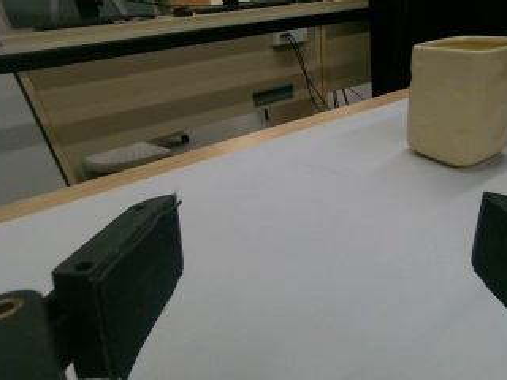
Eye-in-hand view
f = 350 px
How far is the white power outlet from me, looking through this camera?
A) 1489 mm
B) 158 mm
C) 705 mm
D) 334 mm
A) 1489 mm
